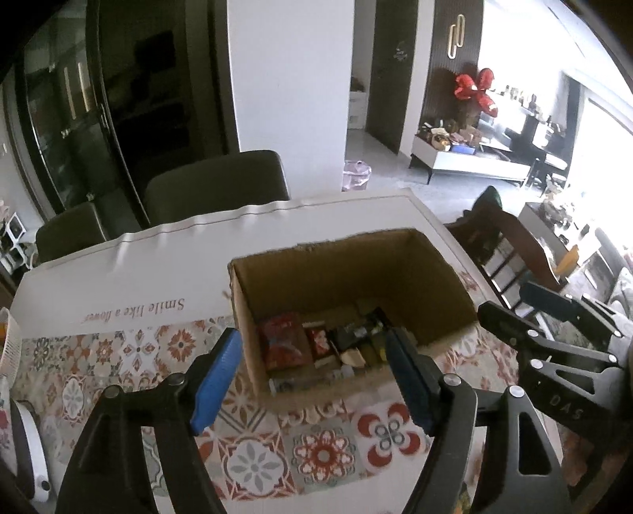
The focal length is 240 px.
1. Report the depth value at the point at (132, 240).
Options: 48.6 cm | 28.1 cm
48.6 cm
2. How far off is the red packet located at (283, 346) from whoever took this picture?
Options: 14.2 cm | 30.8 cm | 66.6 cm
30.8 cm
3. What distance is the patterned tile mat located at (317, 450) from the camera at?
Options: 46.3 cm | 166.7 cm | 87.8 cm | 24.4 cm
24.4 cm
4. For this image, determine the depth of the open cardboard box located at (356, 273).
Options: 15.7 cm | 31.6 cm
31.6 cm
